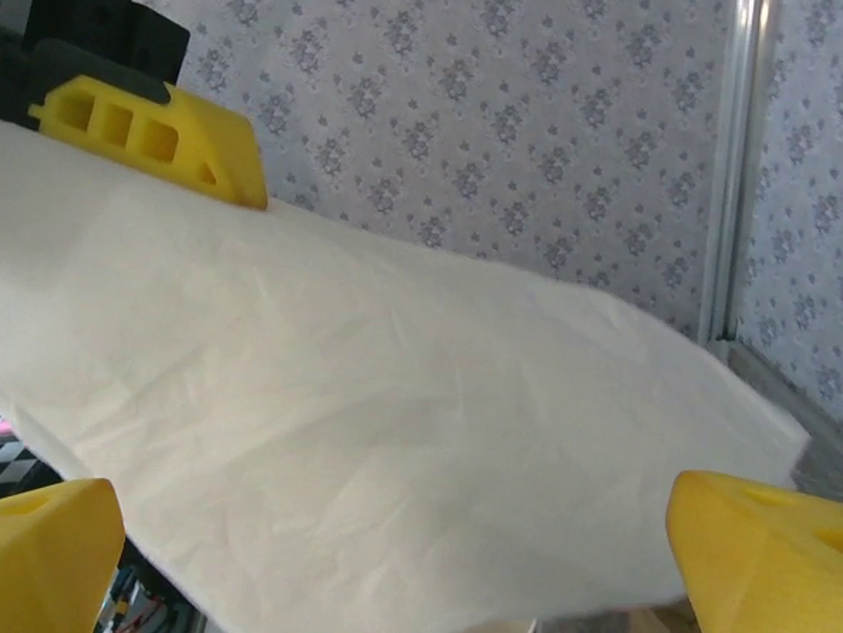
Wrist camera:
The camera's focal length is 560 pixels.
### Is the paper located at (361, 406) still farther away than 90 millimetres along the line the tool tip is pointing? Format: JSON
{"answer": false}

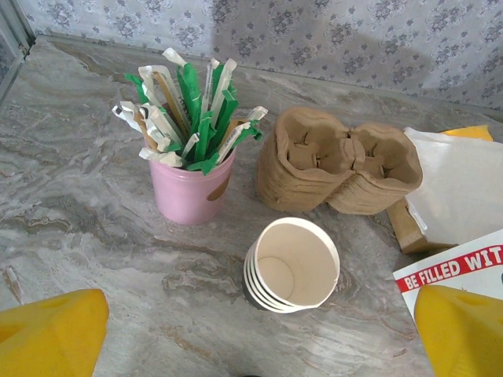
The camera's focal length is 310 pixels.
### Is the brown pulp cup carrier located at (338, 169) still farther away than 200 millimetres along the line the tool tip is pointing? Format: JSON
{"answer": true}

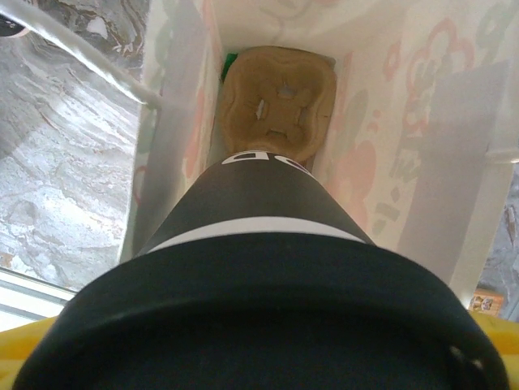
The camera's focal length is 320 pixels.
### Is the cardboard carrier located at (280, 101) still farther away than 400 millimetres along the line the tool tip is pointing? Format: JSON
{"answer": false}

